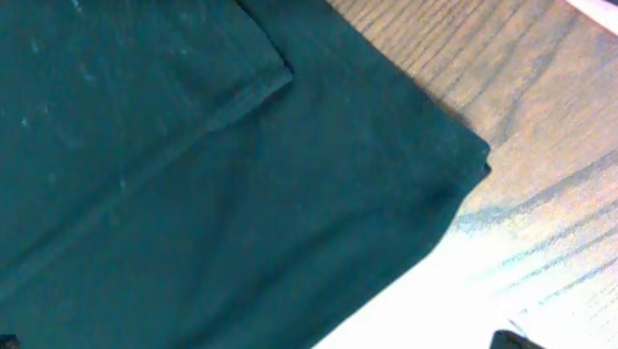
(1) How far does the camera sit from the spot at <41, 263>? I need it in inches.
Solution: 10.5 inches
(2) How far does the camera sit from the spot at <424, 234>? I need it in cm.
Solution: 26.3 centimeters
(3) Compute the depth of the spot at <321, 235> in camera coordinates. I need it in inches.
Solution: 10.4 inches
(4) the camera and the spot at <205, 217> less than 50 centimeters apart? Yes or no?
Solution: yes
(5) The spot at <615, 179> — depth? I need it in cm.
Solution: 26.1 centimeters
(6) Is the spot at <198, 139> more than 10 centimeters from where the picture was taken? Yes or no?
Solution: yes
